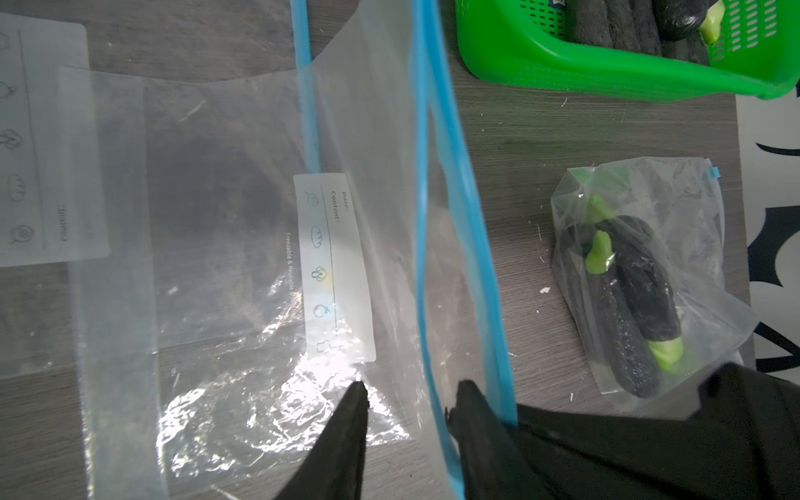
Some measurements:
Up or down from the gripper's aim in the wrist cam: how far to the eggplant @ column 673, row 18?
14.7 cm up in the tool frame.
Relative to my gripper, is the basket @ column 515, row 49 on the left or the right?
From what I can see, right.
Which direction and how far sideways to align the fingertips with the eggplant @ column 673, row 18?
26.0 cm right, more or less.
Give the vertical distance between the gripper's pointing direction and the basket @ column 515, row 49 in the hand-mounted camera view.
That's 11.1 cm up, gripper frame.
